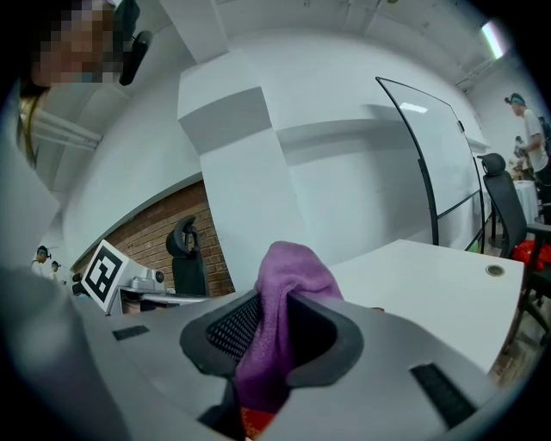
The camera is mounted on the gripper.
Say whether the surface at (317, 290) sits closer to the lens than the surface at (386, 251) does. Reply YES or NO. YES
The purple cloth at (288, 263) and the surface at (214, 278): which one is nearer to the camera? the purple cloth at (288, 263)
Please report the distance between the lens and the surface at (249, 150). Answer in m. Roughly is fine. 0.56 m
